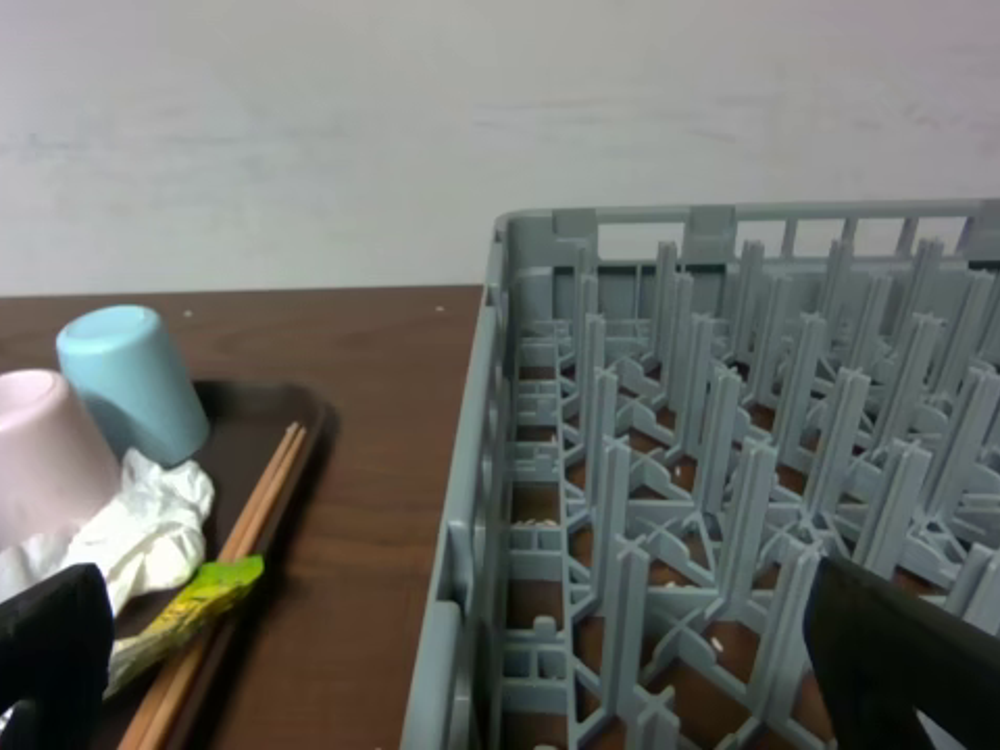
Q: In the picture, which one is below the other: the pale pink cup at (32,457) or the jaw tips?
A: the jaw tips
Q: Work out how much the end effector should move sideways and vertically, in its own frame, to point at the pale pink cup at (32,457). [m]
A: 0.198 metres left, 0.092 metres down
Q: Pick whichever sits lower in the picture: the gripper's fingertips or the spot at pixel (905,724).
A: the spot at pixel (905,724)
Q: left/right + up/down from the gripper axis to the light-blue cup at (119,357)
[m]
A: 0.189 metres left, 0.074 metres down
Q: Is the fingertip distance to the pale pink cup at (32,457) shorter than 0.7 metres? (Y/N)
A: Y
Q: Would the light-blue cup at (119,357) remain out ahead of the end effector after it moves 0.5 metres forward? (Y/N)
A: N
